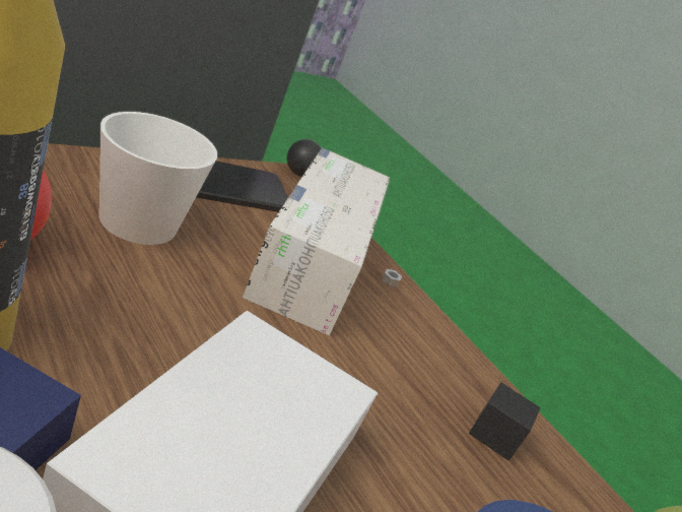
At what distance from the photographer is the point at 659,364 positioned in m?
2.67

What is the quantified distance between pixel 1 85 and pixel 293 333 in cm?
28.7

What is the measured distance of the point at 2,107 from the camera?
0.30m

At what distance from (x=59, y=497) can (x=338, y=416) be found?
0.16m

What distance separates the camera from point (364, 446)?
0.45 metres

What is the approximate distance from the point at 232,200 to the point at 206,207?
0.103 ft

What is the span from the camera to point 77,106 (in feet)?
2.35

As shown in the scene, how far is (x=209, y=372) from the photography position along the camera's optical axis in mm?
386

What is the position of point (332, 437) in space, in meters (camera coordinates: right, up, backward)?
(-0.005, -0.102, -0.380)

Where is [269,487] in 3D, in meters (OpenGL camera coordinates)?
(-0.036, -0.115, -0.334)

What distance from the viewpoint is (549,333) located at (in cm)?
253.2

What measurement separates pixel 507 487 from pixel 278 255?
232 millimetres

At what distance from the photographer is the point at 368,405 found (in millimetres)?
415

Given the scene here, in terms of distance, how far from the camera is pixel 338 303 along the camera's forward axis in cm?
51.9
